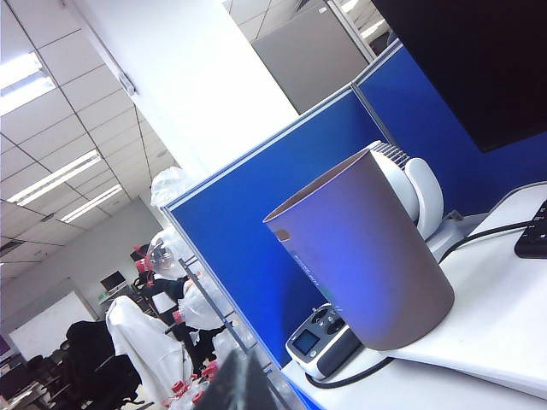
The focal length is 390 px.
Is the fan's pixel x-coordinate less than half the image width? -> no
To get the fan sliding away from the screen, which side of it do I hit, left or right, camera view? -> left
